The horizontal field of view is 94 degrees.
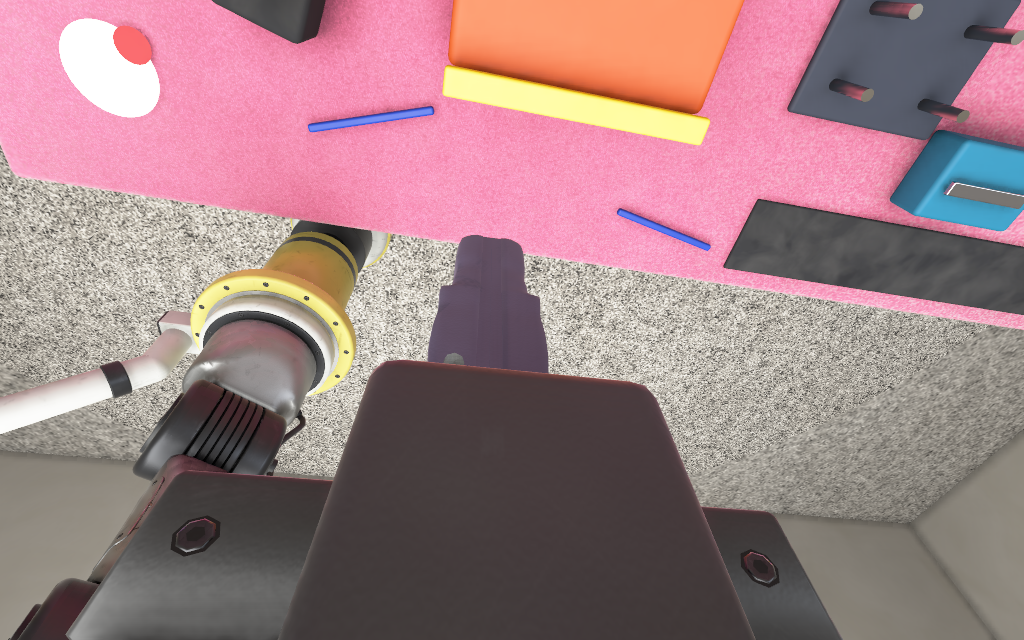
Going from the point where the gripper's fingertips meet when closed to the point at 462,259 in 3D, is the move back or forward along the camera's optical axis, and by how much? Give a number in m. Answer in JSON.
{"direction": "back", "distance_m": 0.022}

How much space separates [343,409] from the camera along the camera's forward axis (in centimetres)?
184.9

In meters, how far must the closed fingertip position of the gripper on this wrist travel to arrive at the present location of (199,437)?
0.347

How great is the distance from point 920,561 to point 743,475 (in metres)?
1.040

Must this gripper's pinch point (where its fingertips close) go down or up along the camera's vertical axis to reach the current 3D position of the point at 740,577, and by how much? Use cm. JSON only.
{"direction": "down", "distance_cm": 5.3}

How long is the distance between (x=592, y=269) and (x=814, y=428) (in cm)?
130.0

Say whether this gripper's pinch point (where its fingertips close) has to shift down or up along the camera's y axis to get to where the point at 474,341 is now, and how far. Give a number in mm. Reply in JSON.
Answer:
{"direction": "down", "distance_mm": 26}

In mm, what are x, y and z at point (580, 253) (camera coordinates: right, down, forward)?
(91, -88, 632)

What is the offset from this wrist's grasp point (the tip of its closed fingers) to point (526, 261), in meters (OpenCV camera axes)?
(0.053, -0.162, 1.324)

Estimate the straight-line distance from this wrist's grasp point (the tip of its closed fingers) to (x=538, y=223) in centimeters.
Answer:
45.0

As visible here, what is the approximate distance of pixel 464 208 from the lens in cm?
58.8

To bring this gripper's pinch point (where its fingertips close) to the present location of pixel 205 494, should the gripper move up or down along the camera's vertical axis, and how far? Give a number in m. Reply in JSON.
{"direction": "down", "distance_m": 0.042}

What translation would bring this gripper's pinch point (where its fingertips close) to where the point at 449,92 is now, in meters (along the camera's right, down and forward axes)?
(-0.045, -0.173, 0.239)

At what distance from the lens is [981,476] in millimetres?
2203

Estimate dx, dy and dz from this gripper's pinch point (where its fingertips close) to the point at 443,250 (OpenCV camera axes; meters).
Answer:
(-0.202, -0.191, 1.290)

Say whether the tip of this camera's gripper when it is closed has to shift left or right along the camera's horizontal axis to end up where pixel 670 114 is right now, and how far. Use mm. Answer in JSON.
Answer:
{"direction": "right", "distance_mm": 149}

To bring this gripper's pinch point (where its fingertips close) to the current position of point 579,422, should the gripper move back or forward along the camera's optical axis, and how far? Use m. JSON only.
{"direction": "back", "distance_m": 0.121}

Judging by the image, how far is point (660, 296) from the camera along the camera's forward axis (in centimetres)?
158.8

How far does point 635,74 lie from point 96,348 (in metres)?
1.977

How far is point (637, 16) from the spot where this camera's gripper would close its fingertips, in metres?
0.347
